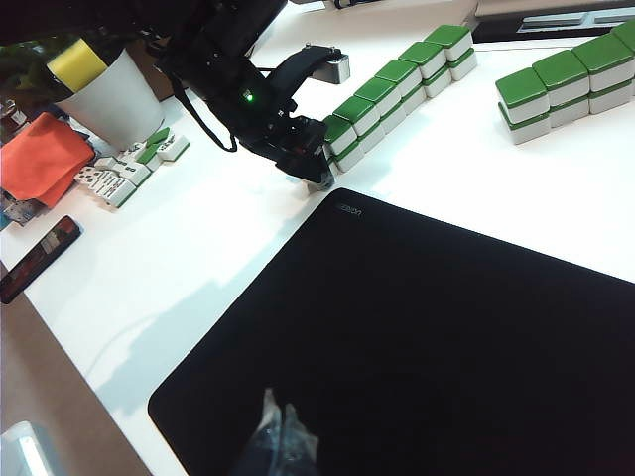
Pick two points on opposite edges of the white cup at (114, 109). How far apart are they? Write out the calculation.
Physical size: about 12.8 cm
Endpoints: (90, 129), (147, 84)
Size in the image = sqrt((147 - 90)^2 + (129 - 84)^2) = 73 px
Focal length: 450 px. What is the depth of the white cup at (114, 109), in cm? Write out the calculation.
Distance = focal length * physical size / size in the image = 450 * 12.8 / 73 = 78.9 cm
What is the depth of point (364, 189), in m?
0.471
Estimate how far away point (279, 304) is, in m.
0.417
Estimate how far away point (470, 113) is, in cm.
47.0
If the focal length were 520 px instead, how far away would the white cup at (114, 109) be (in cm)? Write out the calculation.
Distance = focal length * physical size / size in the image = 520 * 12.8 / 73 = 91.2 cm
